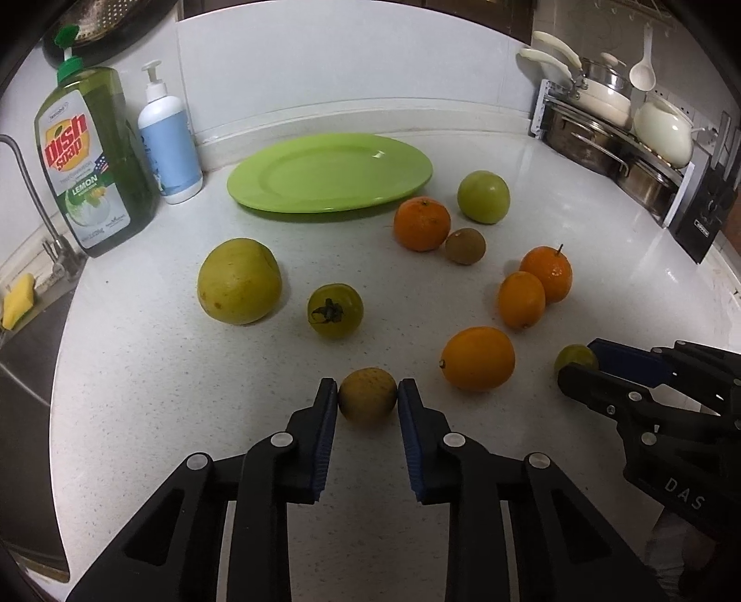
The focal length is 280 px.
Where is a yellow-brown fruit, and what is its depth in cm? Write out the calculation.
Position in the image: (367, 402)
Edge pixels: (368, 367), (368, 427)
Size in pixels = 427 - 367 = 60 px
True size ≈ 2.6 cm
Distance = focal length * true size / size in pixels = 280 * 2.6 / 60 = 12.1 cm
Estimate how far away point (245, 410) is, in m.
0.130
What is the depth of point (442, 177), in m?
0.296
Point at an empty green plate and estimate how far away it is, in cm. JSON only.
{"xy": [296, 197], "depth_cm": 24.6}
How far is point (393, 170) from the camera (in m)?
0.280
